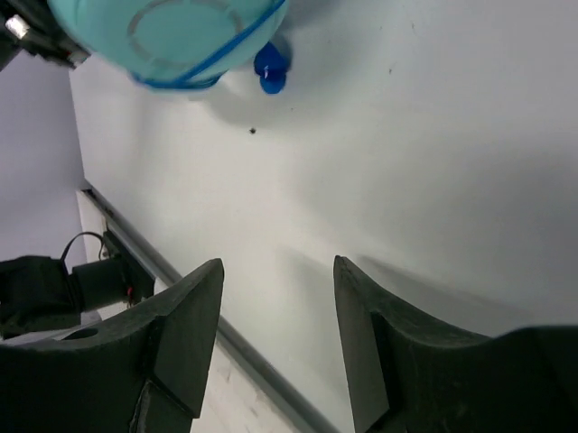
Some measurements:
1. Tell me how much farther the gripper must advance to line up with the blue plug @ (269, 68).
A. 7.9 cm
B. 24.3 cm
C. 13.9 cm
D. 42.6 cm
A
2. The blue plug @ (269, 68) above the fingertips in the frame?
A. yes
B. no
A
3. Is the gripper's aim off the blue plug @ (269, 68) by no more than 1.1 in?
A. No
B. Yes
A
